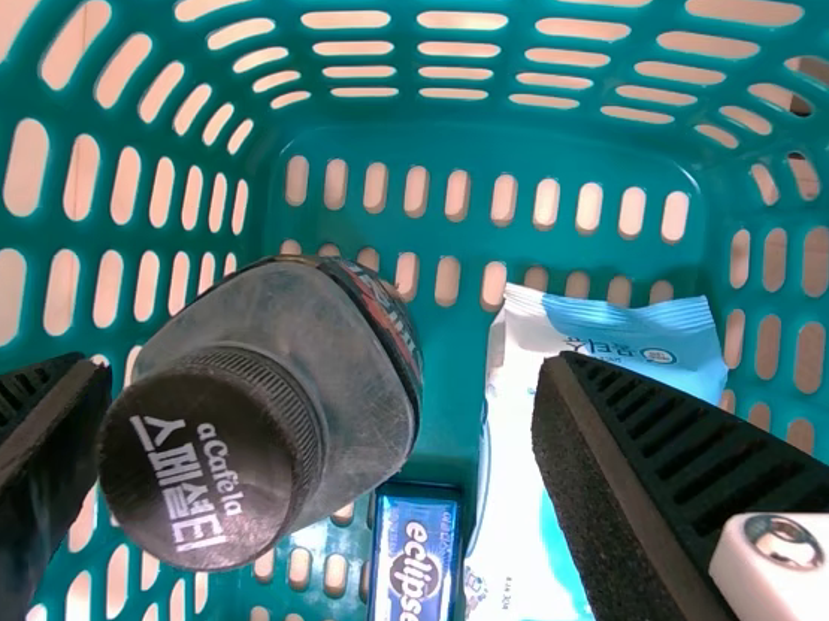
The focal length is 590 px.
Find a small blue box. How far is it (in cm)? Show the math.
Position in the image: (414, 572)
Edges: (373, 571), (458, 576)
Size in the image = sqrt((458 - 373)^2 + (576 - 571)^2) = 85 px
Real size: about 3.6 cm
Distance = focal length * real size / size in the image = 590 * 3.6 / 85 = 25.0 cm
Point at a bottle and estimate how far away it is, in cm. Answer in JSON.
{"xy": [333, 372], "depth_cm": 12.4}
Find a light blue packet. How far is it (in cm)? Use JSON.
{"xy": [516, 484], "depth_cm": 21.7}
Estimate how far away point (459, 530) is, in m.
0.245
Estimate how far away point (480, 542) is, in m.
0.228
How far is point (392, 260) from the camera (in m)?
0.259
